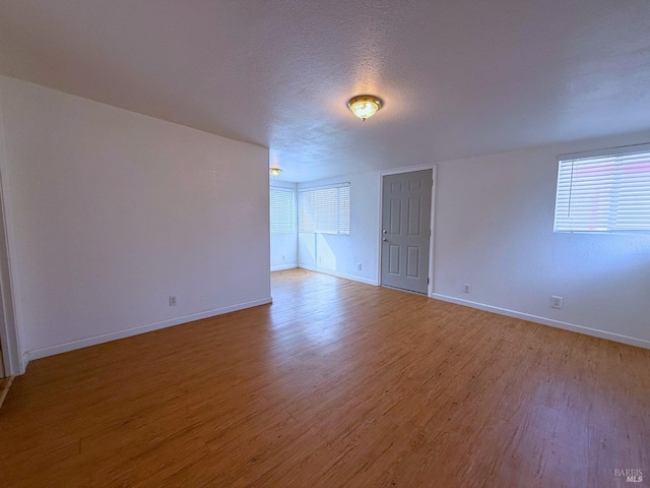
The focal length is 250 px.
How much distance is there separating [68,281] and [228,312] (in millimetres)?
1637

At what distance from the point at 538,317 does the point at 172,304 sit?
4548 millimetres

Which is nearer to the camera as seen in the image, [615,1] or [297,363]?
[615,1]

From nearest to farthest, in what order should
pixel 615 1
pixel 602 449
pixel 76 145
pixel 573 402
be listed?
pixel 615 1, pixel 602 449, pixel 573 402, pixel 76 145

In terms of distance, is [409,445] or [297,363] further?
[297,363]

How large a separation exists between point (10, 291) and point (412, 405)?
313 cm

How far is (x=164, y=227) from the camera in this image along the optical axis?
9.34ft

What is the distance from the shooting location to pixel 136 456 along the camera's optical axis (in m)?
1.34

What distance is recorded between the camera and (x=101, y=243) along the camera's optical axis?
246 cm

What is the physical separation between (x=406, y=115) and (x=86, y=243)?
326 cm

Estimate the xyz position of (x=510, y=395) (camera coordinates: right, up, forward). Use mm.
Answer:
(1368, -1120, 1867)

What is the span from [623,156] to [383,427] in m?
3.70

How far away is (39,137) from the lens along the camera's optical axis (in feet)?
7.03

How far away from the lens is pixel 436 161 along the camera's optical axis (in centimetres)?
405

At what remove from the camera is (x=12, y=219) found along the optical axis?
206 centimetres

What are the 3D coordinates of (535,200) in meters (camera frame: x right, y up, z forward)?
(2.68, 0.55, 3.21)

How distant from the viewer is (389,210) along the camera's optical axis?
4.77 meters

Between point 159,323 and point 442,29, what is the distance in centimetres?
357

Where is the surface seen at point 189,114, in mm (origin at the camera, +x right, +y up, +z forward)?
(-1353, 1292, 2525)

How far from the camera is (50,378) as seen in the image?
77.9 inches

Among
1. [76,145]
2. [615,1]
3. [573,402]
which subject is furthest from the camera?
[76,145]

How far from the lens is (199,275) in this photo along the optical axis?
3162 millimetres

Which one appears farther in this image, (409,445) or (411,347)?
(411,347)
